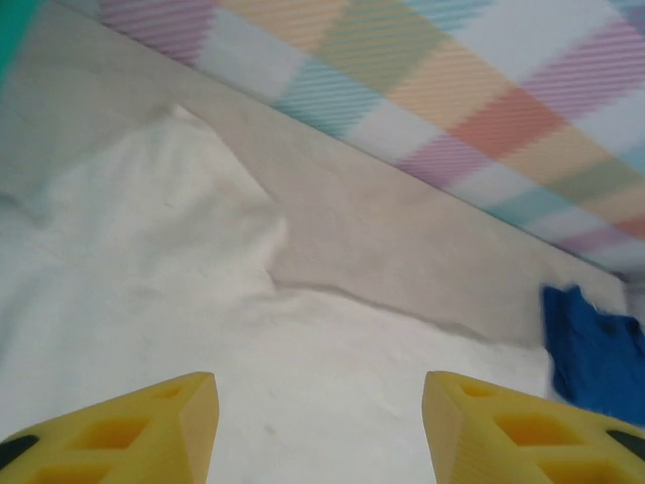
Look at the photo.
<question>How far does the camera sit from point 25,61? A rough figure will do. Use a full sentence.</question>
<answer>Relative to the camera, point 25,61 sits at a depth of 0.31 m.</answer>
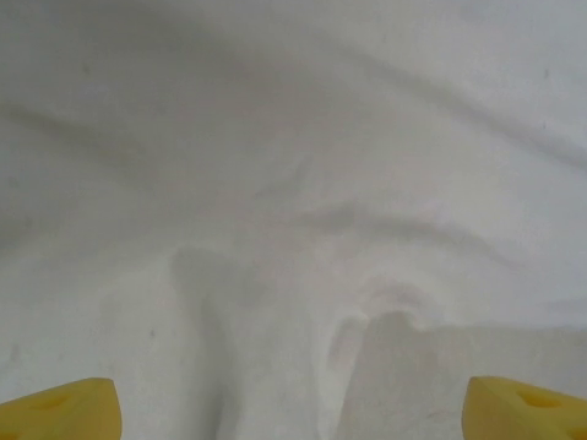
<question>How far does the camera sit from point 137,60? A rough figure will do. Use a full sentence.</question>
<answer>Relative to the camera, point 137,60 sits at a depth of 0.13 m.</answer>
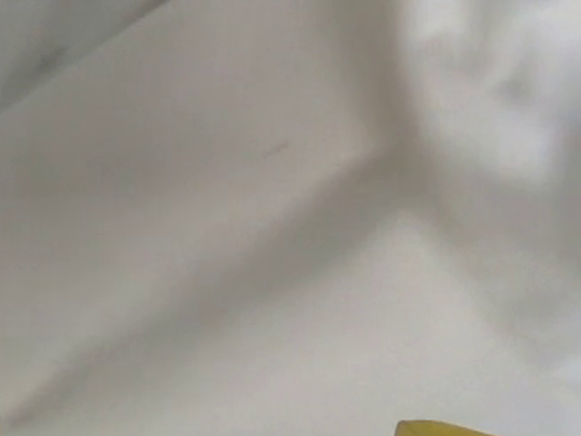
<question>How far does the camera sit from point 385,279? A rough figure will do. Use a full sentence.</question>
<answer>Relative to the camera, point 385,279 sits at a depth of 0.17 m.</answer>
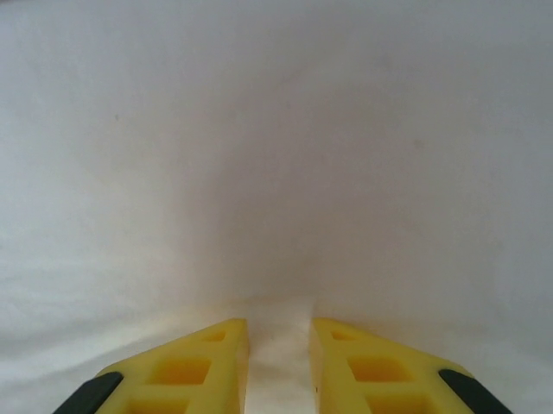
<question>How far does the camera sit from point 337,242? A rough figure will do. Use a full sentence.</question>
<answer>Relative to the camera, point 337,242 sits at a depth of 0.09 m.</answer>
